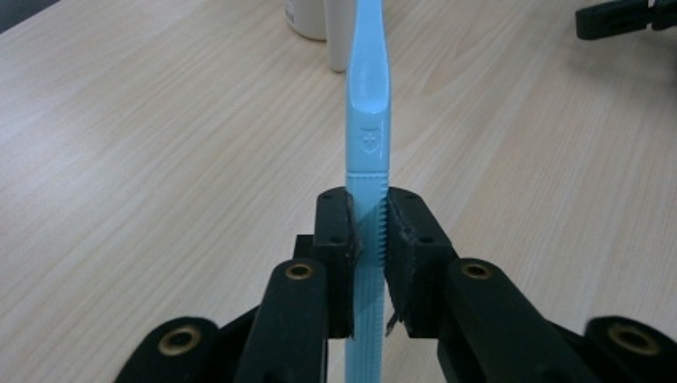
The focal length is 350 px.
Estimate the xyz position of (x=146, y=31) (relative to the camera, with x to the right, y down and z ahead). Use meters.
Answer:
(-0.170, -0.142, 0.303)

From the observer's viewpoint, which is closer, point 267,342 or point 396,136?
point 267,342

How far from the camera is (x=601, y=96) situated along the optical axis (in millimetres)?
259

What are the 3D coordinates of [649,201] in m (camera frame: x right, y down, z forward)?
(0.194, 0.006, 0.215)

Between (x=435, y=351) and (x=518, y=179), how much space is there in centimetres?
12.2

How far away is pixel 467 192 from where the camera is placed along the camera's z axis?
0.719ft

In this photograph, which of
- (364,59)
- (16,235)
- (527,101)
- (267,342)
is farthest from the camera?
(527,101)

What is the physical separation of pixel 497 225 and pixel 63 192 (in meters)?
0.276

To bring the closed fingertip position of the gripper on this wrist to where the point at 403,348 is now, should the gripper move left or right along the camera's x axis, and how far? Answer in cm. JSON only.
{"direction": "right", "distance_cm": 2.3}

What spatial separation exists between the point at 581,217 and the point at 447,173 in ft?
0.275

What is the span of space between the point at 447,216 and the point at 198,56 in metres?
0.234

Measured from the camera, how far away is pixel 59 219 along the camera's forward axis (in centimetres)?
21.4

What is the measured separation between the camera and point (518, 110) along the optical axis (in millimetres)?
252

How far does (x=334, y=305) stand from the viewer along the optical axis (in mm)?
77

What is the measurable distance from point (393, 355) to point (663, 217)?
0.186 metres

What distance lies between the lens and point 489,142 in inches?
9.37

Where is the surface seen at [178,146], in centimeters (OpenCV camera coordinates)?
(-11.1, -3.2, 24.0)

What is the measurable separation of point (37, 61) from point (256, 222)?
24.9 centimetres

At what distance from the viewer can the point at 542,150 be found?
9.25 inches

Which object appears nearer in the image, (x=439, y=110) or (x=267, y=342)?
(x=267, y=342)

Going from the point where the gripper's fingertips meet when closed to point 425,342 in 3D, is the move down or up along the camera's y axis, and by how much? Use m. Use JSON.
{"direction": "down", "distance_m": 0.069}

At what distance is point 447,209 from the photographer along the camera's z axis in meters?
0.214

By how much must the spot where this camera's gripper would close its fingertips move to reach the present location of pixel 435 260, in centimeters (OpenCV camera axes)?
(1.1, 0.8, -3.8)

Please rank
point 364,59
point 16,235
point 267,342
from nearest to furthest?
point 267,342 → point 364,59 → point 16,235

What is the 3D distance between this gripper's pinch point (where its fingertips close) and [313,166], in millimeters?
121

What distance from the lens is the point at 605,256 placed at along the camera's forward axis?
0.650 feet

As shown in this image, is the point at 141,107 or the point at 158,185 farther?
the point at 141,107
